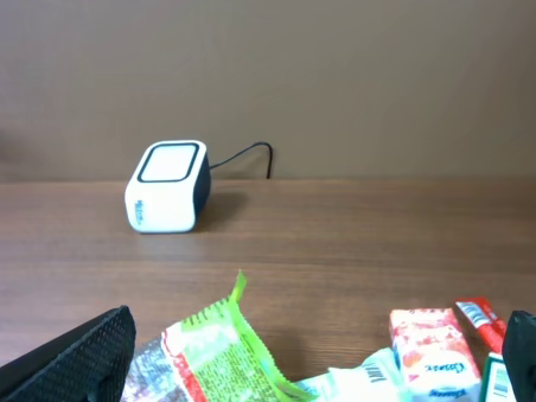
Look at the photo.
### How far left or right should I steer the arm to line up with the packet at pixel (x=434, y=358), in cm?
right by 7.8 cm

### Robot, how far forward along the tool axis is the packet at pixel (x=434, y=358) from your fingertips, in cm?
11.8 cm

